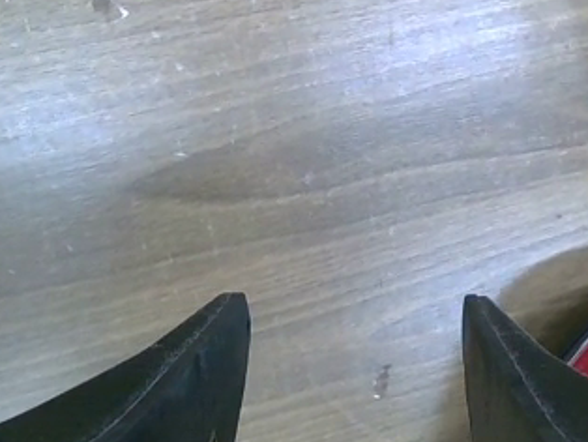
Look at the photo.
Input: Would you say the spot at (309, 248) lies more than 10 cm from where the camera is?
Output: yes
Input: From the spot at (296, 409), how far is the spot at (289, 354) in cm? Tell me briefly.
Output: About 1.9 cm apart.
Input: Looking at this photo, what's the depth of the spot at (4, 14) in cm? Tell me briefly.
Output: 23.0 cm from the camera.
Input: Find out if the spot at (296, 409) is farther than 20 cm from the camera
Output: yes
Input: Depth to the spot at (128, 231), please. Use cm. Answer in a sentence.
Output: I'd estimate 24.0 cm.
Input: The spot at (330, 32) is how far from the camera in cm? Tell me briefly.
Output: Maybe 24.5 cm.
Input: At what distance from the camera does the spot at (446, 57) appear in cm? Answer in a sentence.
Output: I'd say 25.2 cm.
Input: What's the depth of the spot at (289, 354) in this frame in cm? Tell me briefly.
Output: Approximately 25.2 cm.
